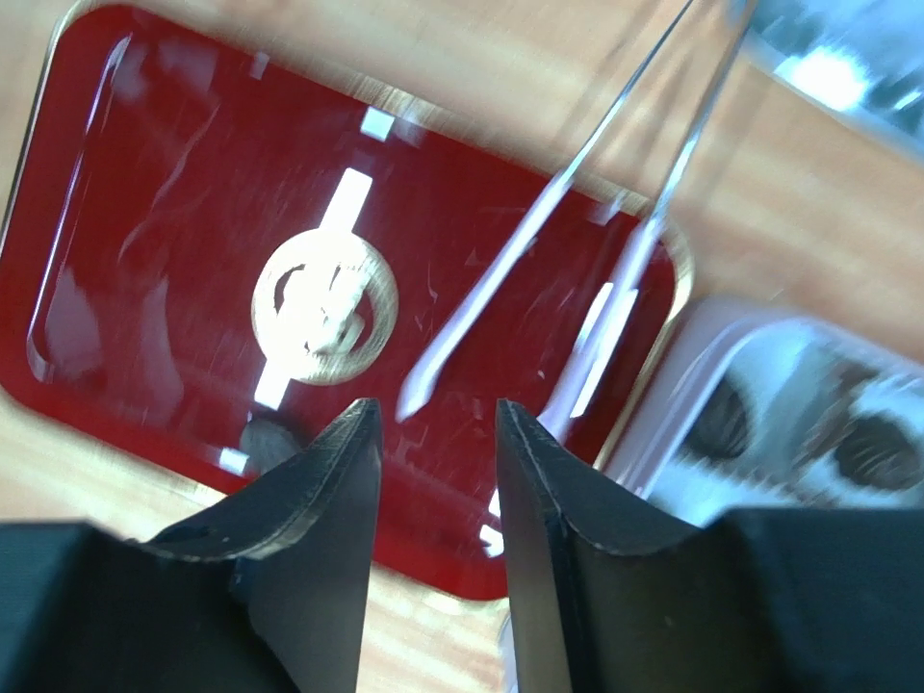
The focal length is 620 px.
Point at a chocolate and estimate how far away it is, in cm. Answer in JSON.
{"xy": [881, 465], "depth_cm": 21.9}
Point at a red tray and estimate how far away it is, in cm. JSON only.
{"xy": [200, 155], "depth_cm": 23.6}
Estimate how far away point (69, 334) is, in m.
0.254
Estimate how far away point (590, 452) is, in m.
0.240
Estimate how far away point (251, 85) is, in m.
0.230
